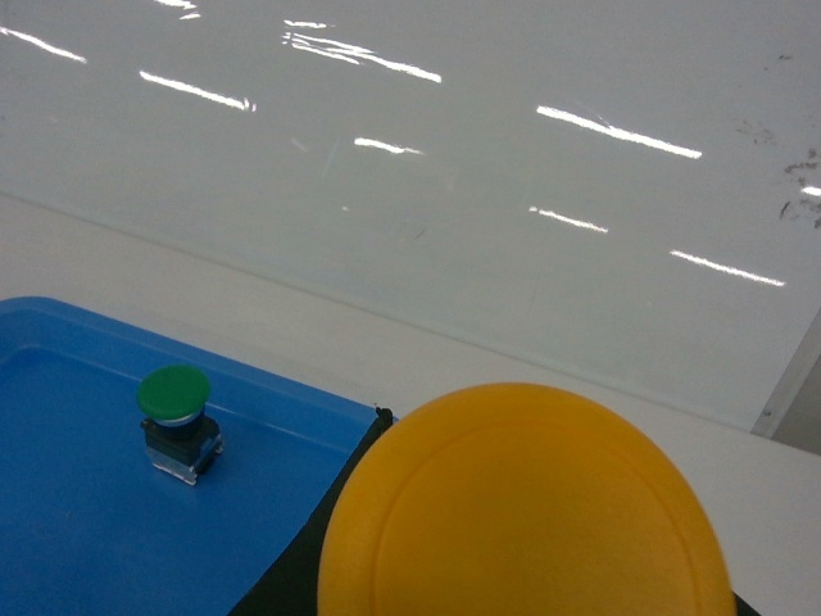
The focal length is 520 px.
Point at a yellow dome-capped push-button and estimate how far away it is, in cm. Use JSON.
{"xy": [527, 508], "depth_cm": 6.7}
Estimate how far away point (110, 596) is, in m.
0.276
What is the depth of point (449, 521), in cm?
6.7
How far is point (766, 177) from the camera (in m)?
0.421
